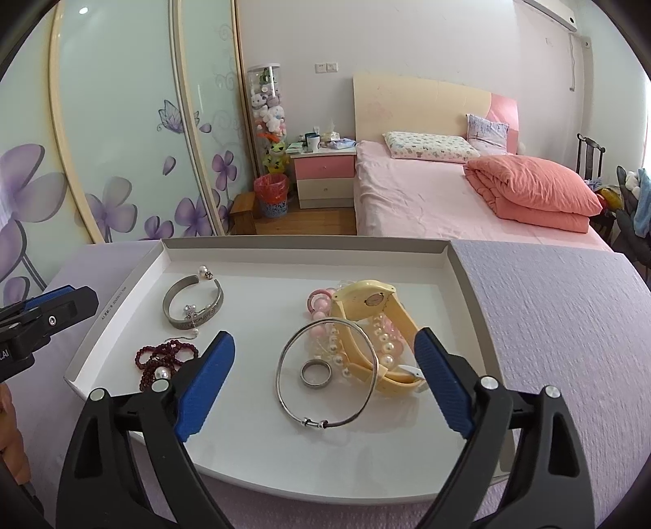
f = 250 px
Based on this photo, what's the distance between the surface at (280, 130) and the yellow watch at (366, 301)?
Around 75.4 inches
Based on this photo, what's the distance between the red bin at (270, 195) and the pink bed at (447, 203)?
Around 47.5 inches
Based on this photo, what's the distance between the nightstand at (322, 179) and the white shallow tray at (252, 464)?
Around 71.4 inches
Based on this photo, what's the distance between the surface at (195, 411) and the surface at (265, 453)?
Around 3.4 inches
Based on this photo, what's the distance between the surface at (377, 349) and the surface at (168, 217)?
Around 48.7 inches
